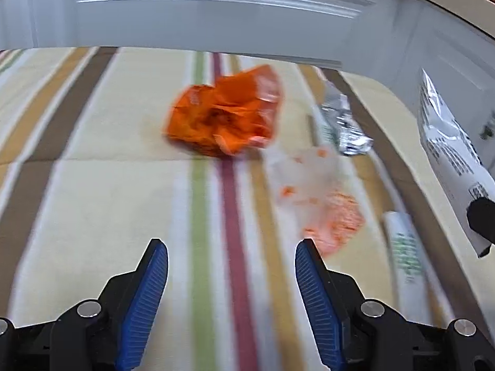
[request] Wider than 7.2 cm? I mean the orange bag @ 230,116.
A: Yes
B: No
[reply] B
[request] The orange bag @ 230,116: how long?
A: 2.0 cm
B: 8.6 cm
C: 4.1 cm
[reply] B
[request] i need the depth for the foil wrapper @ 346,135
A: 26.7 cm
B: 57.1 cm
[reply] A
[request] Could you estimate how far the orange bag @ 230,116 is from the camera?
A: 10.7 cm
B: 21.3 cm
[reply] B
